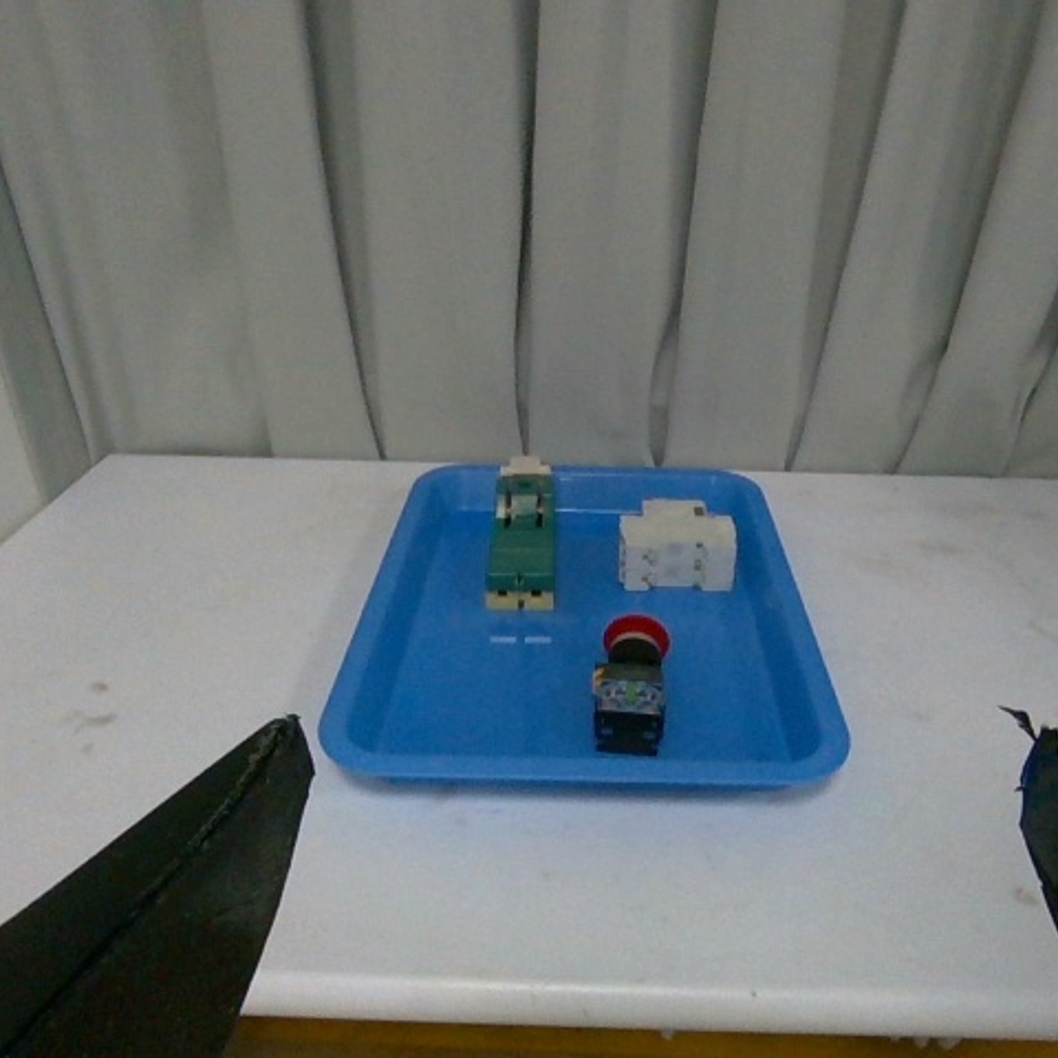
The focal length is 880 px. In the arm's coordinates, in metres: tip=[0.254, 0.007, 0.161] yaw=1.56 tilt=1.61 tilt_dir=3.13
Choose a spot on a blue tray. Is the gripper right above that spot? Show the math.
Blue tray: at (452, 688)
Where the gripper would land: below the picture
Offset right in the picture: about -0.072 m
Offset up in the picture: about 0.328 m
Picture right, in the arm's axes = (cos(yaw), sin(yaw)) = (cos(1.56), sin(1.56)) = (0.011, 1.000)
Picture up, in the arm's axes = (-sin(yaw), cos(yaw)) = (-1.000, 0.011)
Move = offset right * picture right + offset up * picture up = -0.072 * (0.011, 1.000) + 0.328 * (-1.000, 0.011) = (-0.329, -0.068) m
New position = tip + move = (0.254, 0.007) + (-0.329, -0.068) = (-0.075, -0.061) m
Length of the move = sqrt((-0.329)^2 + (-0.068)^2) = 0.336 m
Lined up (within 0.02 m)? 0.336 >= 0.02, so no
